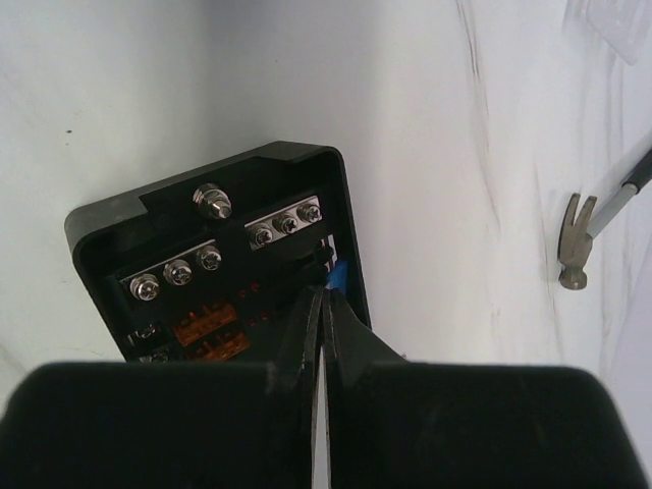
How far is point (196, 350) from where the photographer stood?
0.415 ft

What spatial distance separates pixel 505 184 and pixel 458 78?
8.4 centimetres

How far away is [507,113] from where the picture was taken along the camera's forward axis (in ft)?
0.78

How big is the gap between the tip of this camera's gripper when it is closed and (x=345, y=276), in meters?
0.01

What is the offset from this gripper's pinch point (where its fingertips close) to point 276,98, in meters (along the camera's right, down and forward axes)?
(-0.014, -0.074, 0.001)

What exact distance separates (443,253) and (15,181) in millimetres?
203

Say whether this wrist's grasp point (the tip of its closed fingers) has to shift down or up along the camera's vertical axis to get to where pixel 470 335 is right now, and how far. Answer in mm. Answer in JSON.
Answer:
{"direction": "down", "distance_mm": 45}

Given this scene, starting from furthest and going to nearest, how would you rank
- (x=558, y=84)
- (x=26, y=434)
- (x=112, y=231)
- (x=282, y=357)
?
(x=558, y=84) > (x=112, y=231) > (x=282, y=357) > (x=26, y=434)

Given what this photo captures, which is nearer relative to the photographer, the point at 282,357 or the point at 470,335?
the point at 282,357

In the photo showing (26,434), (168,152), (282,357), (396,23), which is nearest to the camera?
(26,434)

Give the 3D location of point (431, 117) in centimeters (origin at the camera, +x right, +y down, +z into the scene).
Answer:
(5.2, -6.5, 20.1)

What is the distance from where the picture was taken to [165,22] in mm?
122

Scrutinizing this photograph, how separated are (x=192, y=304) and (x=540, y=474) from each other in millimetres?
110

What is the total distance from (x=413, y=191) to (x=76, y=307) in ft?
0.51

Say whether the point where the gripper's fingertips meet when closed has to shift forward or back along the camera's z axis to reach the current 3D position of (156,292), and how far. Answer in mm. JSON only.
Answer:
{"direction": "back", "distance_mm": 35}

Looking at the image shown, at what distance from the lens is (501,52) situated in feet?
0.72

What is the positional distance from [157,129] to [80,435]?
118mm

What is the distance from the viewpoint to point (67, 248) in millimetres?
123

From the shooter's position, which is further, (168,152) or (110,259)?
(168,152)

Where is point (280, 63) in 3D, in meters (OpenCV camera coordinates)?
(-0.018, -0.068, 0.147)

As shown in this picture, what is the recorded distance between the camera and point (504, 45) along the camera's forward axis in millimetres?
219

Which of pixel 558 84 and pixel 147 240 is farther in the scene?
pixel 558 84

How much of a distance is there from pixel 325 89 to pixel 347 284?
7.9cm

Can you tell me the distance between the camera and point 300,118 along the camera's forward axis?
15.8 cm

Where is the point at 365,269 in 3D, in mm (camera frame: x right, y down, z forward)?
(18, 11, 204)

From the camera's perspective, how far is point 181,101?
13.1 cm

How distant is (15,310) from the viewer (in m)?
0.12
